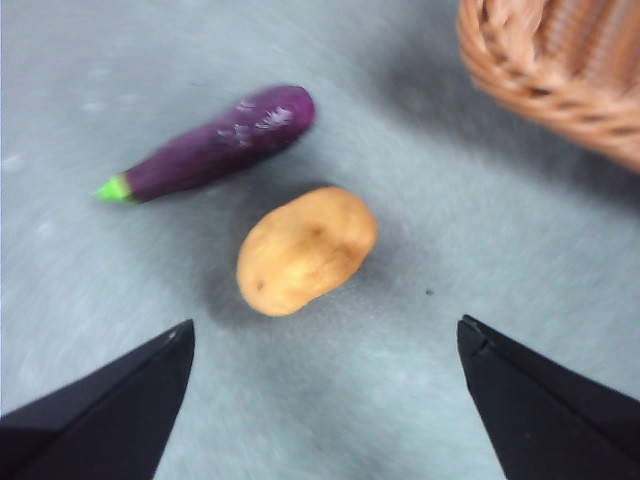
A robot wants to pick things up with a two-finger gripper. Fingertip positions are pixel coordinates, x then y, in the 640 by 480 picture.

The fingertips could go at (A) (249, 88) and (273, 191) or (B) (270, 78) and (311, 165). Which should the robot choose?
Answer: A

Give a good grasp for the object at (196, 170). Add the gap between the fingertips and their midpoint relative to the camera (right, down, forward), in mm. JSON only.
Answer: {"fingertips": [[190, 120], [225, 208]], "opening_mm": 80, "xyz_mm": [-90, -58, 341]}

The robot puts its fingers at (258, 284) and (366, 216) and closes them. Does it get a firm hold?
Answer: No

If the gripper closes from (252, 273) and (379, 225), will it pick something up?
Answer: No

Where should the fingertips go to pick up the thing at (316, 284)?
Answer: [[278, 202], [337, 307]]

